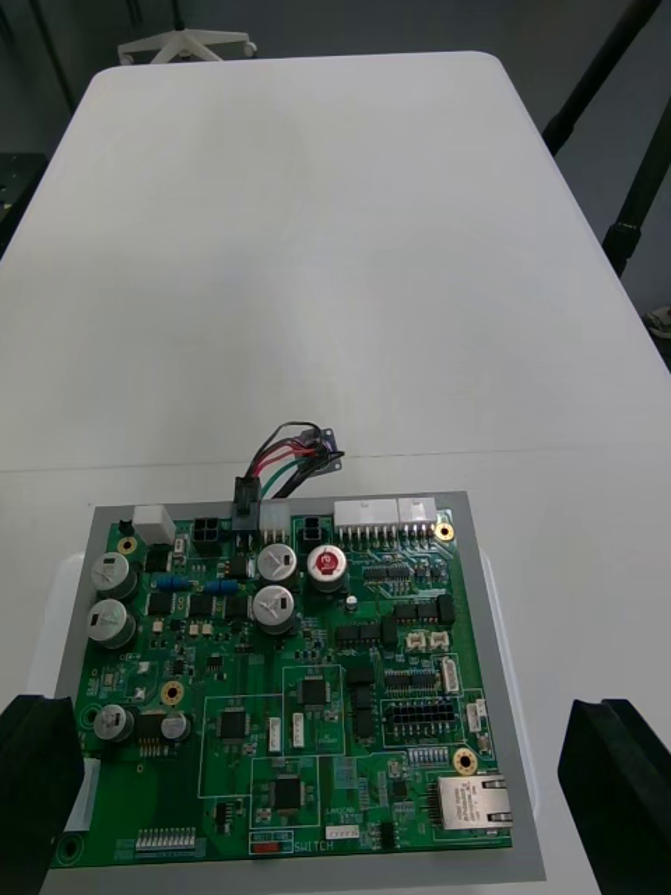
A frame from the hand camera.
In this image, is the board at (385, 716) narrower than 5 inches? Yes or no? no
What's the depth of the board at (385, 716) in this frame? Maybe 227 millimetres.
